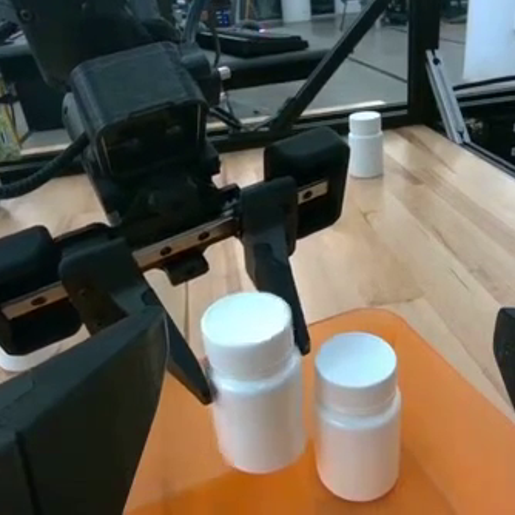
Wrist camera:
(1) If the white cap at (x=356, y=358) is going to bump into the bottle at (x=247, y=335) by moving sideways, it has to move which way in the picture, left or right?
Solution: Left
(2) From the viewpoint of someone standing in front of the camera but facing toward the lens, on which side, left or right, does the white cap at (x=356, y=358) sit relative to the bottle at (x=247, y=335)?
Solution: Left
